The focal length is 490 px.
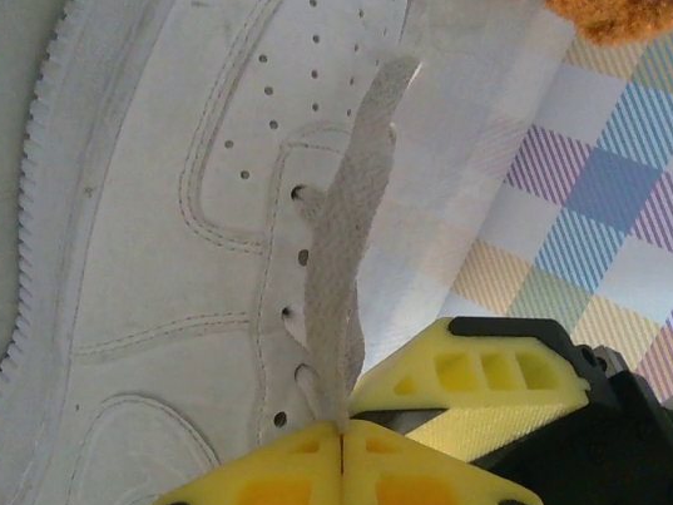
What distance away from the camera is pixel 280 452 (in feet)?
0.250

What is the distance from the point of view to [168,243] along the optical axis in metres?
0.115

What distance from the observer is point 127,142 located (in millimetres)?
109

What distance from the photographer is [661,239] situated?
0.621 m

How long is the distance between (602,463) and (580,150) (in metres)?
0.617

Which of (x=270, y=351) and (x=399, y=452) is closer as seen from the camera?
(x=399, y=452)

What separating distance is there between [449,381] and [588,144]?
0.642m

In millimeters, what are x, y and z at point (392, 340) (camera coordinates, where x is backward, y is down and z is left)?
(-532, 95, -61)

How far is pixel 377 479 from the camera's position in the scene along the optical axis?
0.227ft

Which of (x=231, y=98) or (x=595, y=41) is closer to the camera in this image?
(x=231, y=98)

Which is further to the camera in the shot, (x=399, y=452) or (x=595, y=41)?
(x=595, y=41)

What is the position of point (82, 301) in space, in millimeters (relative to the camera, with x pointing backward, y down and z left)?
(-119, 12, 62)

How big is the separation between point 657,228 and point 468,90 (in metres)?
0.412

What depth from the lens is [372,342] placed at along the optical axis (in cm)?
47.1

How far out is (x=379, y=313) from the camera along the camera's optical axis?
0.446 m

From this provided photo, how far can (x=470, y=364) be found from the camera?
4.68 inches

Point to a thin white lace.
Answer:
(351, 247)

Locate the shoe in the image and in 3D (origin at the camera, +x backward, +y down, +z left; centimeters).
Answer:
(157, 222), at (-11.4, -0.7, 4.1)

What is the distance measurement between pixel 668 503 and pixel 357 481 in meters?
0.096
